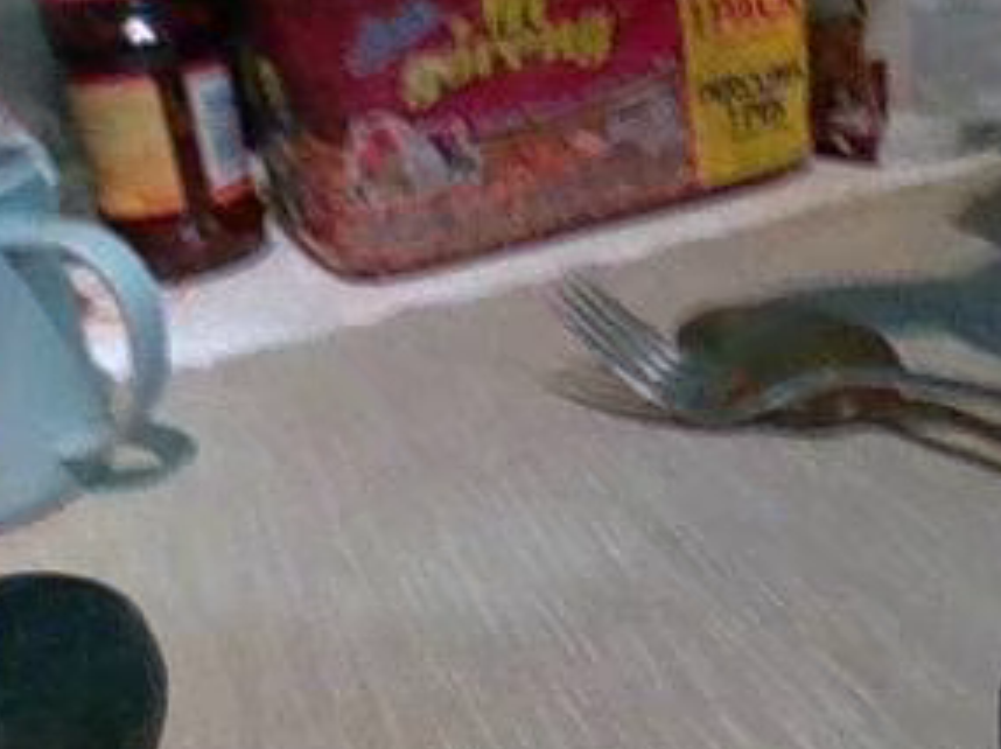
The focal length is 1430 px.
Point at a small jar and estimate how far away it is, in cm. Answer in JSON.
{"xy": [127, 12], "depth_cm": 46.7}
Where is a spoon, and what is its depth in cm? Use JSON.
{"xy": [782, 344], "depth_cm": 34.0}
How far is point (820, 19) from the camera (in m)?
0.491
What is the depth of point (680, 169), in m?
0.481
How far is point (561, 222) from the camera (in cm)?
47.6
